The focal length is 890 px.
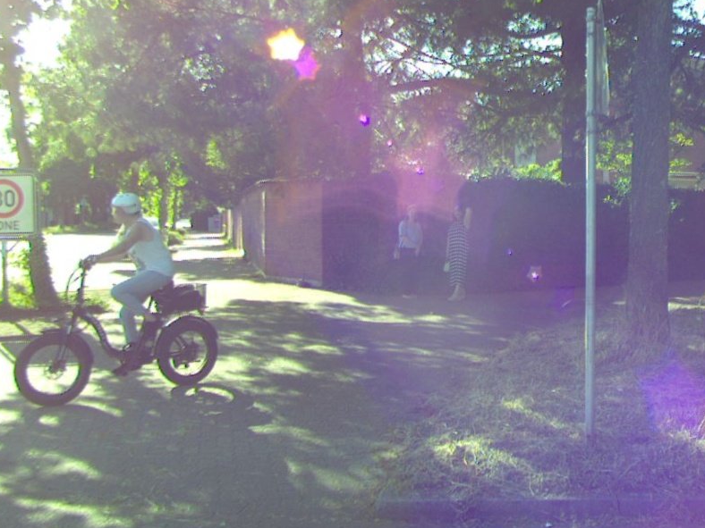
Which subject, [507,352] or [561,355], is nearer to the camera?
[561,355]

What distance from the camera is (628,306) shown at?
26.6 feet

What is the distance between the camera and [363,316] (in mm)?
12467

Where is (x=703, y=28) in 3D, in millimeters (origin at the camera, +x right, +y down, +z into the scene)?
(5920, -3821, 14163)

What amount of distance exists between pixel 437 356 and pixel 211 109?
17.8 ft

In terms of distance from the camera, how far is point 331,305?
13586 millimetres

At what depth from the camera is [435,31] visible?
13677 millimetres

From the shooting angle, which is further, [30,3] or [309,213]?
[309,213]

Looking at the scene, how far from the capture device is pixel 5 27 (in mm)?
12375

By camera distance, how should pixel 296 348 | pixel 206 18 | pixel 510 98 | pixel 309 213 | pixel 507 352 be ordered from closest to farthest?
pixel 507 352, pixel 296 348, pixel 510 98, pixel 206 18, pixel 309 213

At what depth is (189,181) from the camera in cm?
3138

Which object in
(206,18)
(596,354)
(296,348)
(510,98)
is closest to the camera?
(596,354)

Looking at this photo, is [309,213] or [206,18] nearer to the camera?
[206,18]

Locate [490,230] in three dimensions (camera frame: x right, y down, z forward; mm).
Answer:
(2815, -640, 17758)

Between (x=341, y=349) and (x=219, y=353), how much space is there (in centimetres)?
180

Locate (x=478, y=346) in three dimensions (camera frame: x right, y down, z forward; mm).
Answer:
(1440, 898, 10024)

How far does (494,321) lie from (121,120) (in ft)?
18.7

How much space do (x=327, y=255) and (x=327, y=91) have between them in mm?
4600

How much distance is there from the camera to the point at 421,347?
987 cm

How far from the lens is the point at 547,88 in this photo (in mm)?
14287

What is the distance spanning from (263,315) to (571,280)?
686 cm

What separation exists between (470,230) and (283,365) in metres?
9.10

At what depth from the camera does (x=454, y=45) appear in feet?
42.3
